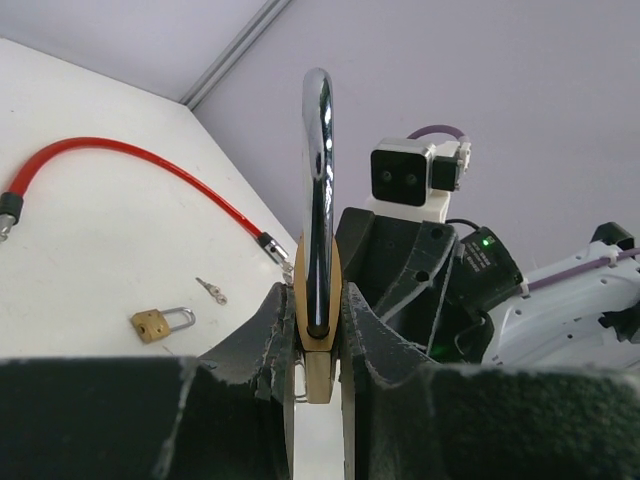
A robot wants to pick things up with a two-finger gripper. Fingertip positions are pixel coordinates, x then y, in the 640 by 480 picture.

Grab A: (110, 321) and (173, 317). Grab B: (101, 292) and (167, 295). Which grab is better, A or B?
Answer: A

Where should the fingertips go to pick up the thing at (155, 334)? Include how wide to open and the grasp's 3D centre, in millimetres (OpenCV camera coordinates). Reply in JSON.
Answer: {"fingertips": [[117, 333], [177, 323]], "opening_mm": 72, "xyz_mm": [-163, 80, 372]}

